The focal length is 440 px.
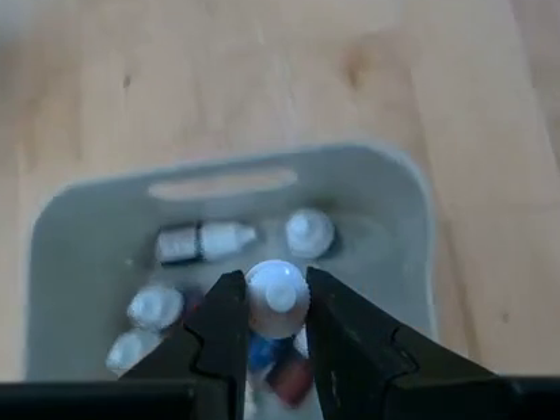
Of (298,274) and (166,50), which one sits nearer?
(298,274)

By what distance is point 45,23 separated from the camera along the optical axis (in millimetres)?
269

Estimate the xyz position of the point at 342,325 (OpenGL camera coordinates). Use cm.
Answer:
(1.0, -2.0, -7.8)

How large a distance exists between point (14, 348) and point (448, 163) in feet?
0.801

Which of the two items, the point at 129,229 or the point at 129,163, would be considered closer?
the point at 129,229

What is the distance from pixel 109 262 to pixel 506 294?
0.165 meters

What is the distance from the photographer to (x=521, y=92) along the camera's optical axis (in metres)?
0.196

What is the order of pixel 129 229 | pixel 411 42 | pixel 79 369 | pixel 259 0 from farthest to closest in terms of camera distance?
1. pixel 259 0
2. pixel 411 42
3. pixel 129 229
4. pixel 79 369

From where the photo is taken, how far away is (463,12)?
20.8 cm

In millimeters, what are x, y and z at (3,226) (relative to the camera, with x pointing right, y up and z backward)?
(-168, -10, -248)

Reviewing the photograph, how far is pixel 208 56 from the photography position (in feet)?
0.771

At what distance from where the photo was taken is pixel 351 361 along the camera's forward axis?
7.3cm

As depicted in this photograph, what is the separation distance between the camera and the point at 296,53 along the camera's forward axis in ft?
0.733

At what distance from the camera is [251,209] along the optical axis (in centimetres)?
19.2

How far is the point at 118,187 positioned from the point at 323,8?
0.461 feet

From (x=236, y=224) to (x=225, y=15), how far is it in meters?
0.120

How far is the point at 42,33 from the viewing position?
0.879 ft
